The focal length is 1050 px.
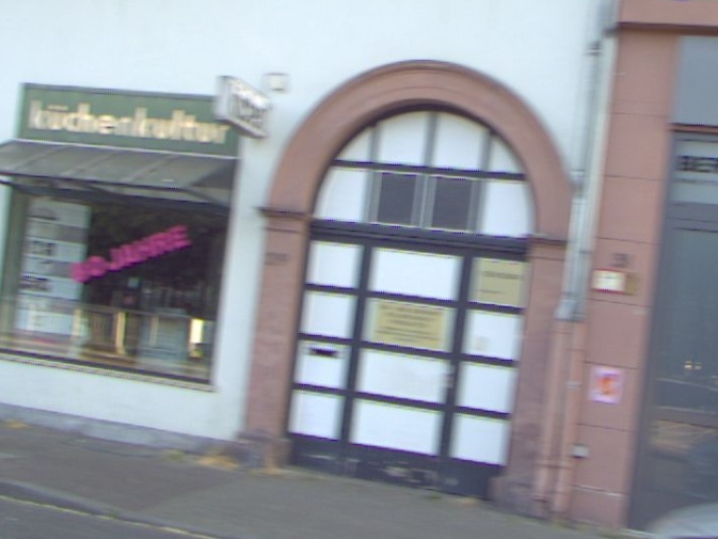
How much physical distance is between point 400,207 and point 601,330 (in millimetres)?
2312

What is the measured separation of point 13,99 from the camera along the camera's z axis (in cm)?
1182

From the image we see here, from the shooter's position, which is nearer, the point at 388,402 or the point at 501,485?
the point at 501,485

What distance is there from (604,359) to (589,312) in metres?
0.43

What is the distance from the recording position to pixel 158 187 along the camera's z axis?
10005 millimetres

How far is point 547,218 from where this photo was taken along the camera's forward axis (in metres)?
9.75

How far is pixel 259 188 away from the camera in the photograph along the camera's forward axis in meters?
10.8

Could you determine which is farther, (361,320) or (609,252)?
(361,320)

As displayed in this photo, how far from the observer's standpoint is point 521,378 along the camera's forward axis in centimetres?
970

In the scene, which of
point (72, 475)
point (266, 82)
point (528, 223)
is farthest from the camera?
point (266, 82)

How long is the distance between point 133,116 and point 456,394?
441 cm

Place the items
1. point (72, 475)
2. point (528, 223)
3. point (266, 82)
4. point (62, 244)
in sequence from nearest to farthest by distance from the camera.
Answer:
point (72, 475) < point (528, 223) < point (266, 82) < point (62, 244)

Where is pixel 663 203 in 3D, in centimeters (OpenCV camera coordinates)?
(276, -58, 946)

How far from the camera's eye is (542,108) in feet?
32.5

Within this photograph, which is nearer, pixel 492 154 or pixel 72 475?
pixel 72 475

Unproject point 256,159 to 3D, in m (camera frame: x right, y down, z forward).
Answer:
(-1.02, -1.06, 10.79)

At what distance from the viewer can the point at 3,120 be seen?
11823mm

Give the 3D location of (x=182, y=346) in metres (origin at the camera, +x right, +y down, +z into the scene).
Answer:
(-2.10, 0.90, 12.75)

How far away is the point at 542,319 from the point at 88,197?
16.5ft

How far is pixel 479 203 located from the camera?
1028 cm

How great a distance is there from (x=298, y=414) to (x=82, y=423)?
7.83 ft

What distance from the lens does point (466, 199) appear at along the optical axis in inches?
405

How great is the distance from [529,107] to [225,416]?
4200mm
